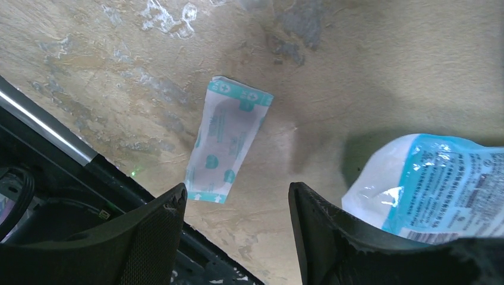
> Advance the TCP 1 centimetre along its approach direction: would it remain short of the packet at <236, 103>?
Yes
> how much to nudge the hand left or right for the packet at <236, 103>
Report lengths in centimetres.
0.2 centimetres to the left, approximately.
